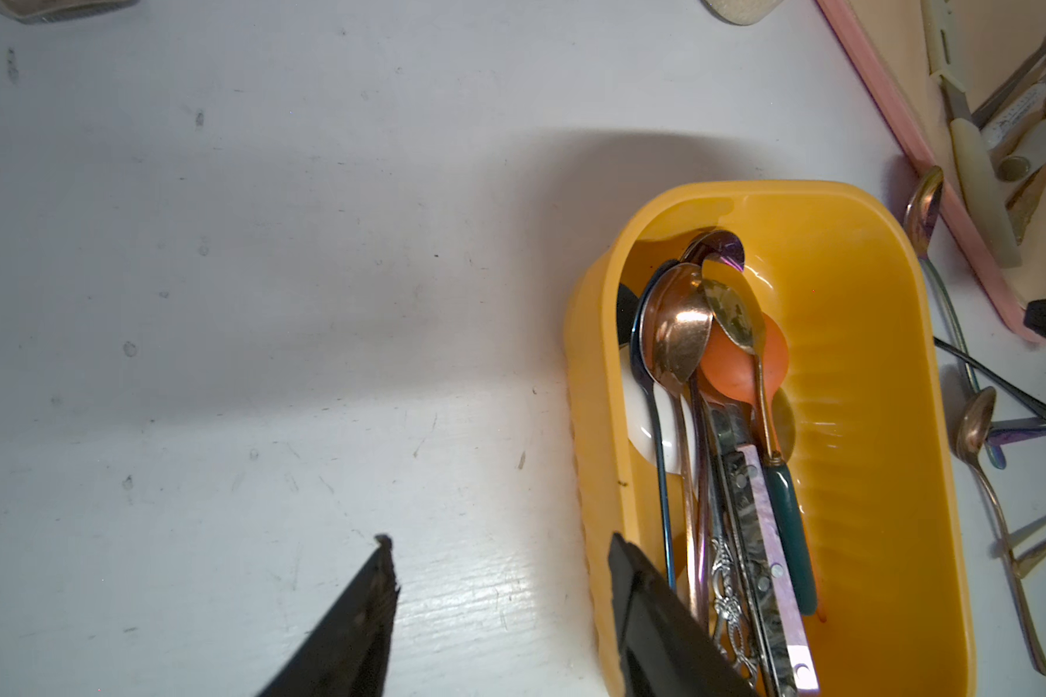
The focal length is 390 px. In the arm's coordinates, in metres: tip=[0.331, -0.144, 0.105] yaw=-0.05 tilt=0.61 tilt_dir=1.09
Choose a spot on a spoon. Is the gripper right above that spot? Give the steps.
Spoon: at (964, 435)
Going straight down, the gripper lands at: (447, 472)
Gap right in the picture ≈ 0.350 m
Gap up in the picture ≈ 0.003 m
Picture right, in the arm's axes = (cos(yaw), sin(yaw)) = (cos(-0.05), sin(-0.05)) = (0.999, -0.050)
Picture up, in the arm's axes = (-sin(yaw), cos(yaw)) = (0.050, 0.999)
Move = gap right × picture right + gap up × picture up = 0.350 × (0.999, -0.050) + 0.003 × (0.050, 0.999) = (0.350, -0.015) m
Goal = tip + move = (0.331, -0.144) + (0.350, -0.015) = (0.681, -0.159) m
Distance to move = √(0.350² + (-0.015)²) = 0.350 m
Lined up (within 0.02 m)? 0.350 ≥ 0.02, so no
